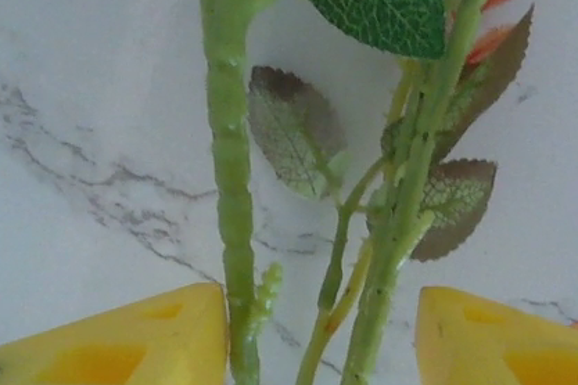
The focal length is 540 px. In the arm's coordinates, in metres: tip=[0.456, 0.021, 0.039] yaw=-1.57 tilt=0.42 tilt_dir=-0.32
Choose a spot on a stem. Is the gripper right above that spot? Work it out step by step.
Stem: pixel (401, 227)
Spot straight below the gripper: (308, 264)
Offset right in the picture ~ 0.014 m
Offset up in the picture ~ 0.015 m
Picture right, in the arm's axes = (cos(yaw), sin(yaw)) = (cos(-1.57), sin(-1.57)) = (0.001, -1.000)
Picture up, in the arm's axes = (-sin(yaw), cos(yaw)) = (1.000, 0.001)
Move = offset right * picture right + offset up * picture up = 0.014 * (0.001, -1.000) + 0.015 * (1.000, 0.001) = (0.015, -0.014) m
Goal = tip + move = (0.456, 0.021) + (0.015, -0.014) = (0.471, 0.007) m
Distance to move = sqrt(0.015**2 + (-0.014)**2) = 0.021 m
Lined up (within 0.02 m)? 0.021 >= 0.02, so no
